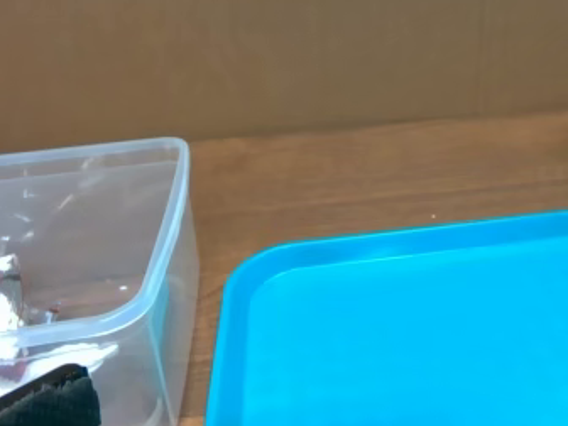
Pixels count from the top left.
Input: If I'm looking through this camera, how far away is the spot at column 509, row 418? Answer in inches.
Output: Estimated at 10.5 in.
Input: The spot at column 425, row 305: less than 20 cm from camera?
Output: No
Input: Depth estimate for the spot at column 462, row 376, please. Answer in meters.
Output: Close to 0.294 m.
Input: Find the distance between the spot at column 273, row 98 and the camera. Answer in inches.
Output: Approximately 24.0 in.
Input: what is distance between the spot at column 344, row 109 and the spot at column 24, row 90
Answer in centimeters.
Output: Best guess: 34.0 cm.
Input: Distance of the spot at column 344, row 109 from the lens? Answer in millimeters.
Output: Looks like 611 mm.
